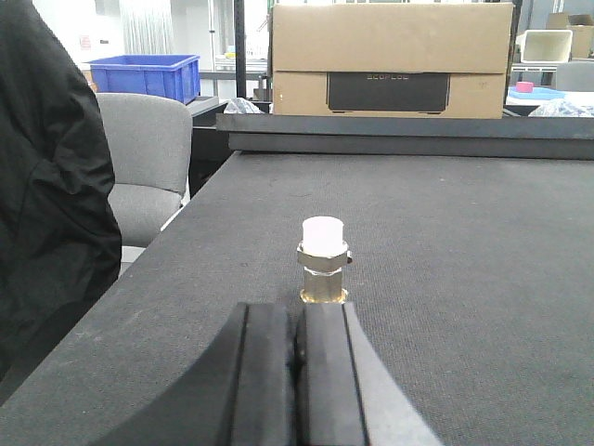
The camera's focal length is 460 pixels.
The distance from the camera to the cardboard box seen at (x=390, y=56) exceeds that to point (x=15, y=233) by 9.5 in.
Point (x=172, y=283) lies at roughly 17.8 in from the camera.
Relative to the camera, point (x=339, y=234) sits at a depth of 13.8 in.
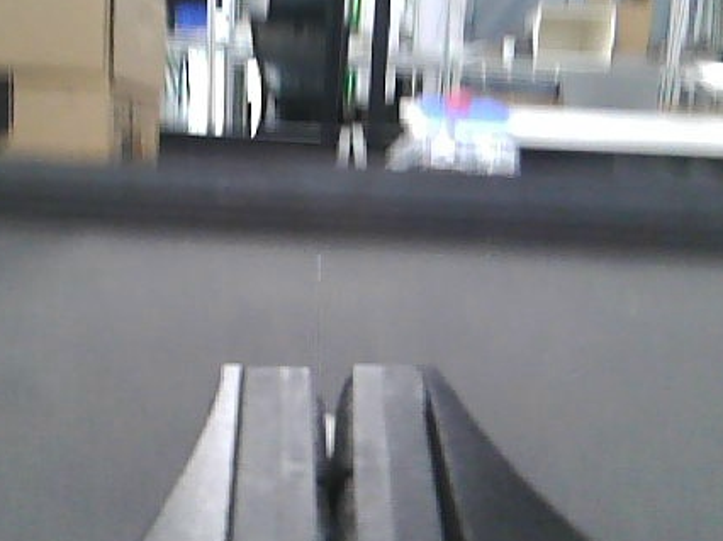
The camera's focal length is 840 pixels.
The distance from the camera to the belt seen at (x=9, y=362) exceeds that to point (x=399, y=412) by 18.8 in.
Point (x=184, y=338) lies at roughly 25.0 in from the camera.
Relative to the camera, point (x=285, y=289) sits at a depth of 29.7 in.
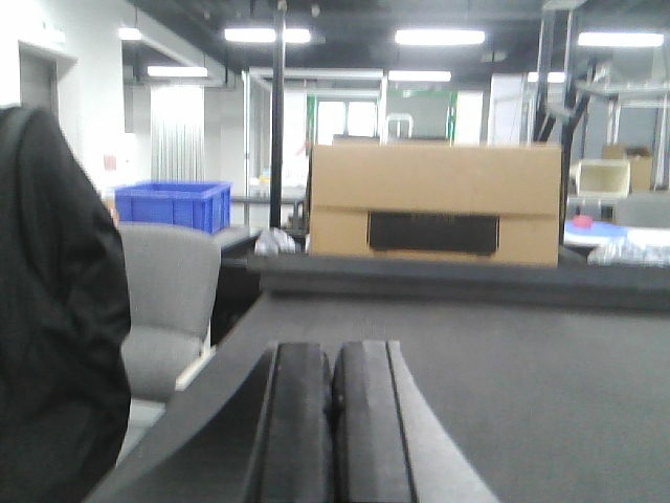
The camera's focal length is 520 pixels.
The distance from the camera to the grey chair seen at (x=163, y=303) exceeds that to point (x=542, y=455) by 27.7 in.
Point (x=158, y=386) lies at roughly 43.8 in from the camera.
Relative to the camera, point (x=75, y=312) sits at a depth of 26.7 in.
